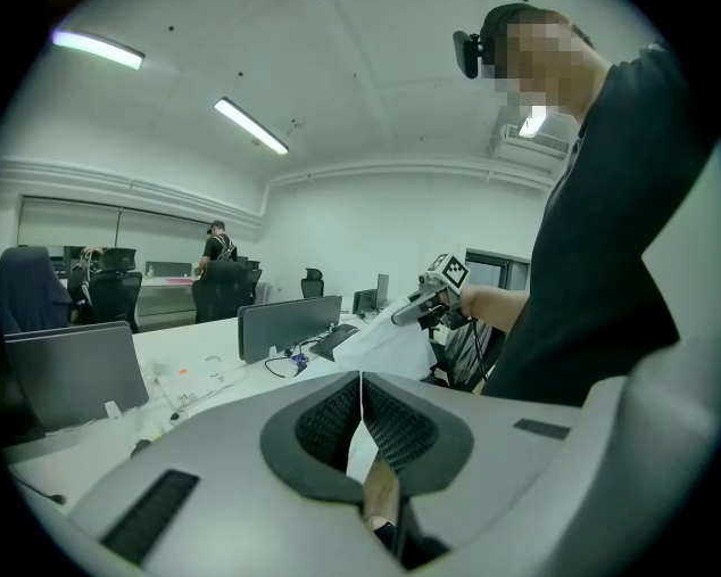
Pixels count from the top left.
Q1. Pixel (381, 169) or pixel (364, 302): which one is farther away from the camera?
A1. Pixel (381, 169).

Q2. Report the depth value at pixel (499, 265). [cm] A rough figure will do. Say it as you would aloud.
A2. Two hundred twenty-three centimetres.

Q3. Pixel (381, 394) closer than pixel (491, 236)? (yes/no)
A3. Yes.

Q4. How distant is pixel (225, 268) from pixel (364, 302)? [cm] A rough figure will do. Say it as you would aloud.
A4. One hundred thirty-three centimetres.

Q5. I want the one farther from the camera, pixel (383, 252) or pixel (225, 268).
A5. Pixel (383, 252).

Q6. What's the distance between pixel (499, 265) and pixel (381, 169)? [cm] A rough figure will do. Say it as you would aloud.
A6. Two hundred thirty-seven centimetres.

